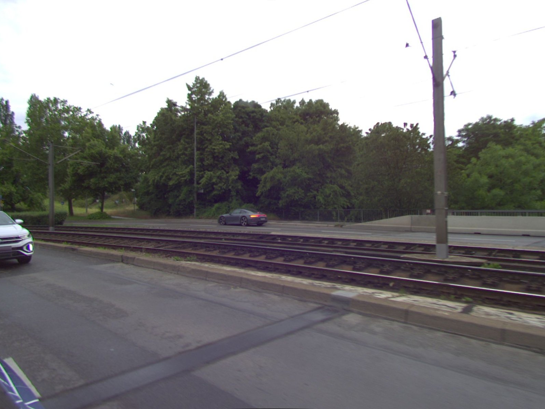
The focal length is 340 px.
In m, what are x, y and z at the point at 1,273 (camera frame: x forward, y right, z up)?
(8.07, -6.41, -1.59)

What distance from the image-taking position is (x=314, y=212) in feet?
101

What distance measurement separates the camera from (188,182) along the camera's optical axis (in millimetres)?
36182

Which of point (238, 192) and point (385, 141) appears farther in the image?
point (238, 192)

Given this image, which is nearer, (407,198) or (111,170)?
(407,198)

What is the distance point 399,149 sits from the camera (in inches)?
904

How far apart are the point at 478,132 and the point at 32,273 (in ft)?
104

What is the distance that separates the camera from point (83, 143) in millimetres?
43260

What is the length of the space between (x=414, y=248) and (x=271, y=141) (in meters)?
26.4

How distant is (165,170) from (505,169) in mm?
30912

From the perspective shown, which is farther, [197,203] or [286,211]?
[197,203]

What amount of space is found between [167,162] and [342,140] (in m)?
19.2

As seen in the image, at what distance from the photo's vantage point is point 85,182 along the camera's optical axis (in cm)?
4165

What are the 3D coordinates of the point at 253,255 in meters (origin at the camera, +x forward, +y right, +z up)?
(10.08, -0.55, -1.46)

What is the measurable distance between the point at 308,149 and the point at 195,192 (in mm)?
12699

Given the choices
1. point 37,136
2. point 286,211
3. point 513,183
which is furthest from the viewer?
point 37,136

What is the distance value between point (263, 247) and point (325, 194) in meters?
20.0

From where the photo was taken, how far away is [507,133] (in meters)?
29.0

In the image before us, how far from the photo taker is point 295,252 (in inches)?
380

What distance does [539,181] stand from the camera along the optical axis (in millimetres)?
21187

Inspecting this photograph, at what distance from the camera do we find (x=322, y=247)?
1188 centimetres

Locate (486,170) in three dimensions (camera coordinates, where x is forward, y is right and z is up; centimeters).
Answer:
(2367, 1492, 229)

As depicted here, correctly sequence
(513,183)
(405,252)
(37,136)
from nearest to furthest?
(405,252), (513,183), (37,136)
